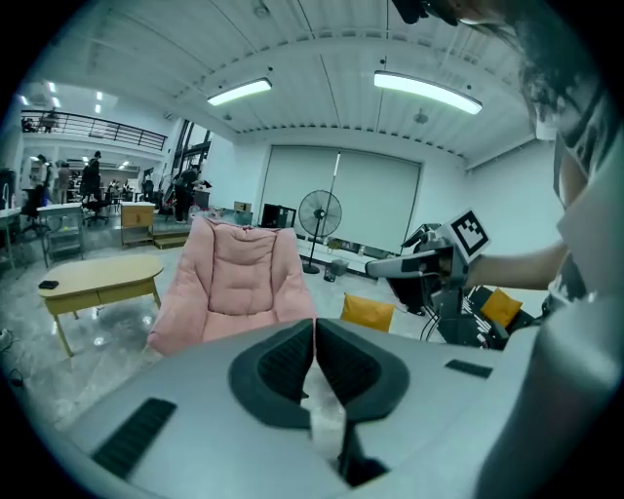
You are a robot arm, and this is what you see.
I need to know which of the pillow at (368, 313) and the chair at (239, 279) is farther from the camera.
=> pillow
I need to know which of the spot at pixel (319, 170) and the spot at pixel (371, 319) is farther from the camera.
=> spot at pixel (319, 170)
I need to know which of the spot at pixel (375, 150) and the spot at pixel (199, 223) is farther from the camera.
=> spot at pixel (375, 150)
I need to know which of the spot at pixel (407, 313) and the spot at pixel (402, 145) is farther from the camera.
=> spot at pixel (402, 145)
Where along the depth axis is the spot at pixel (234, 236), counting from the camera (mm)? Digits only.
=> 796
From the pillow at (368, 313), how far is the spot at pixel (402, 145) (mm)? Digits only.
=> 3111
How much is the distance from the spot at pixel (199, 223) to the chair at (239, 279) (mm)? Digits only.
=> 386
